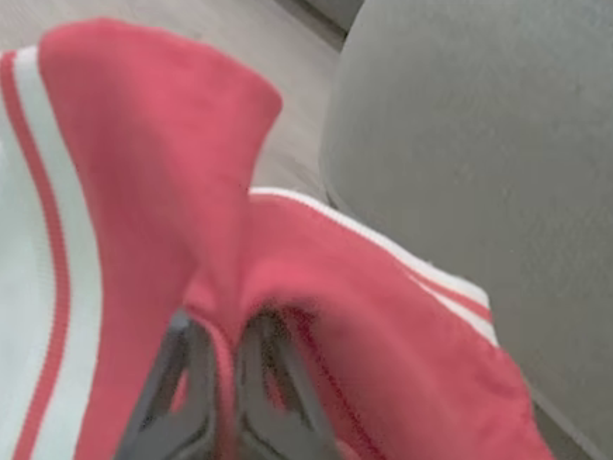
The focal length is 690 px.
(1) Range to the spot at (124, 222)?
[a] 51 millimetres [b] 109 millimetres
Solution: [b] 109 millimetres
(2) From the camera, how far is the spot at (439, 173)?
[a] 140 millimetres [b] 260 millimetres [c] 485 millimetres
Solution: [c] 485 millimetres
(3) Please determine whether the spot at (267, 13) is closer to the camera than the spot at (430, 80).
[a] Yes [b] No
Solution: [b] No
